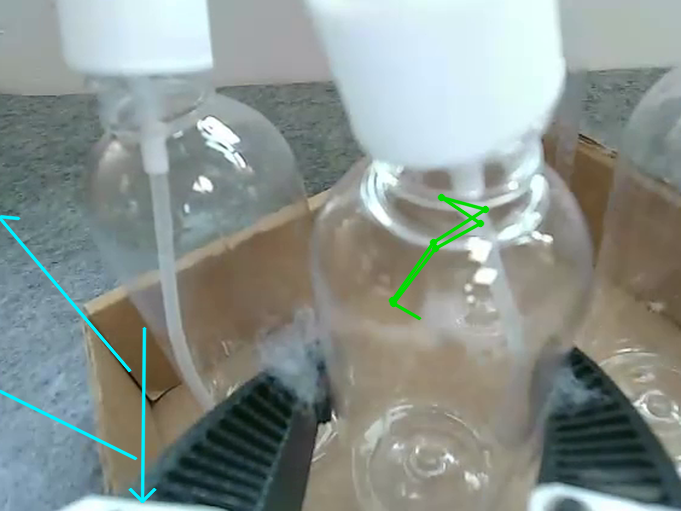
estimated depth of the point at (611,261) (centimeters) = 16.8
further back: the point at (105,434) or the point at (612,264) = point at (612,264)
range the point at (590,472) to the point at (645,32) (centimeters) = 26.1
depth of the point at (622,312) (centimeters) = 16.4
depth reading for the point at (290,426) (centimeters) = 10.2
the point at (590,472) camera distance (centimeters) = 7.3
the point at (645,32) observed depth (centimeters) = 26.5
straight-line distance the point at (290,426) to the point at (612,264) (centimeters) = 11.8
